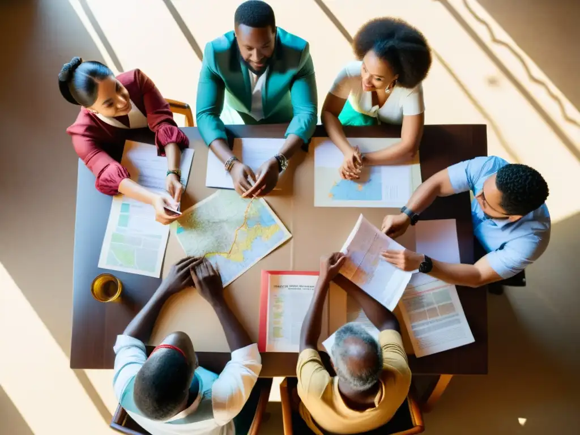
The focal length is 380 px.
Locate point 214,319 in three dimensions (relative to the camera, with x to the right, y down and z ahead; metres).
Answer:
(-0.26, 0.35, 1.29)

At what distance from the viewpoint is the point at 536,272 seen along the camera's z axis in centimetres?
200

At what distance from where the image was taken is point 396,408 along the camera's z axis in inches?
44.3

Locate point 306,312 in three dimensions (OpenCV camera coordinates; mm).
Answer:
(55, 325, 1287)

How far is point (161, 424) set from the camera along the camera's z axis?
3.76ft

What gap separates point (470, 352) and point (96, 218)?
1.40 metres

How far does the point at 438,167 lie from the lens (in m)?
1.41

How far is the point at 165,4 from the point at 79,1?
1.81ft

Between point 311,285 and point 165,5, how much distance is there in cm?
212

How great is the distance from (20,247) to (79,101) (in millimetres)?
1285

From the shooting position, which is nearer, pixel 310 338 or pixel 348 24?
pixel 310 338

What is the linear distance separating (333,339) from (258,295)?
0.29 m

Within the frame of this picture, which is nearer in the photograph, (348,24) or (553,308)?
(553,308)

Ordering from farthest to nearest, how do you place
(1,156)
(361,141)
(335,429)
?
1. (1,156)
2. (361,141)
3. (335,429)

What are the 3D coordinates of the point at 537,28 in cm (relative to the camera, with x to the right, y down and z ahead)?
(154, -118, 235)

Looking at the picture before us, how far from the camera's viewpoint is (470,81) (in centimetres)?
229

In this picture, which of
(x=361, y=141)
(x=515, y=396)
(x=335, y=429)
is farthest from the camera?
(x=515, y=396)

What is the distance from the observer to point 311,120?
1.43m

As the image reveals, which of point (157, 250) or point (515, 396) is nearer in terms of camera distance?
point (157, 250)

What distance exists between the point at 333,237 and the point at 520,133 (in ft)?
5.15

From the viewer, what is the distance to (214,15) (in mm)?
2393

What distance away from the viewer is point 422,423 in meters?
1.20

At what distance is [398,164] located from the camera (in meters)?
1.42
